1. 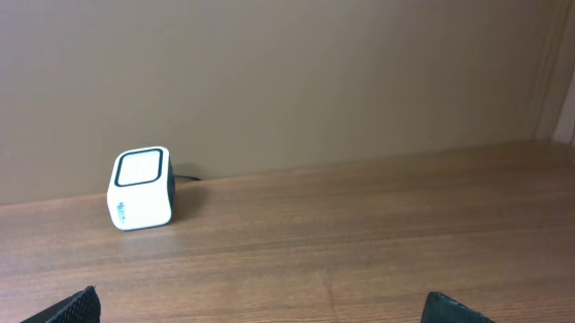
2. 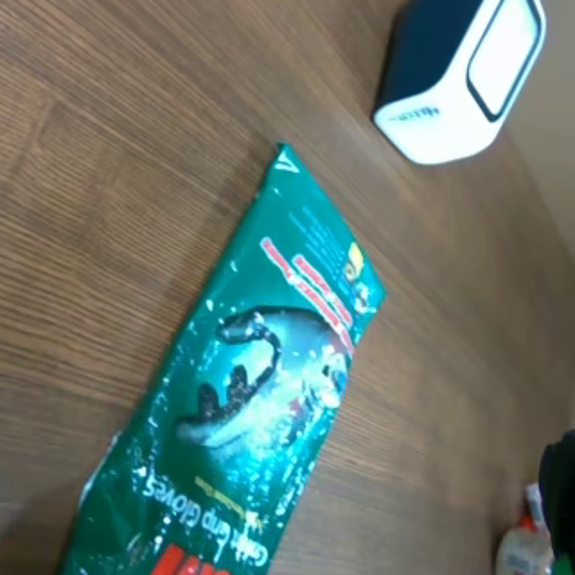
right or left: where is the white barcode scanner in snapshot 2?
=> right
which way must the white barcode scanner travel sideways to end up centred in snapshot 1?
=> right
